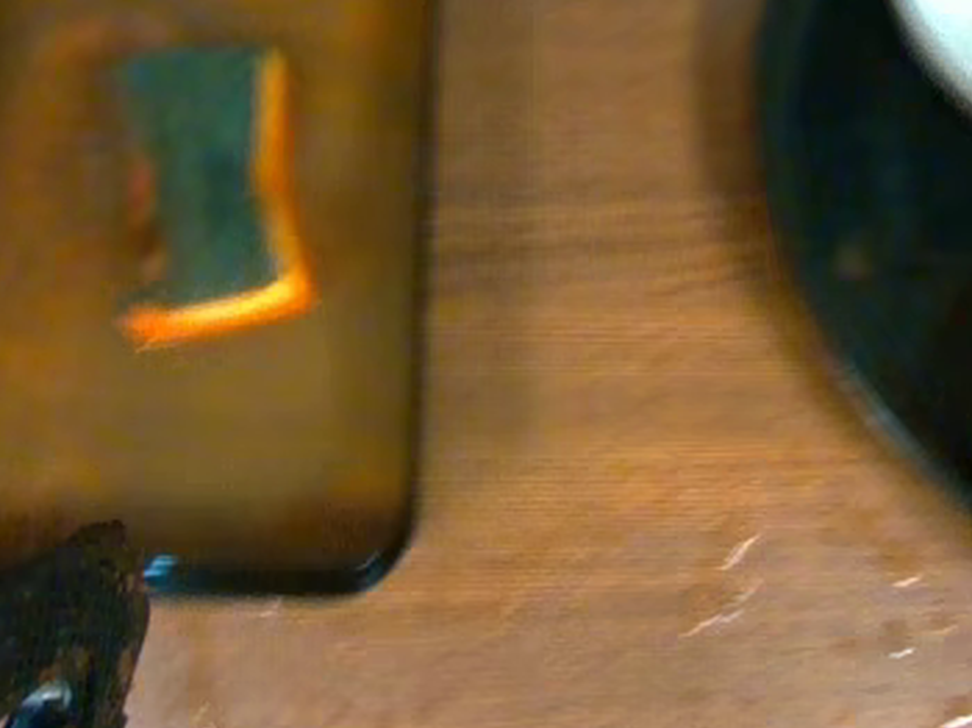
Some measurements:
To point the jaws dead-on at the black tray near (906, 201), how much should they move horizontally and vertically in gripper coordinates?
right by 11.8 centimeters, down by 6.0 centimeters
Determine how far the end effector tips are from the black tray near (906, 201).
approx. 27.4 centimeters
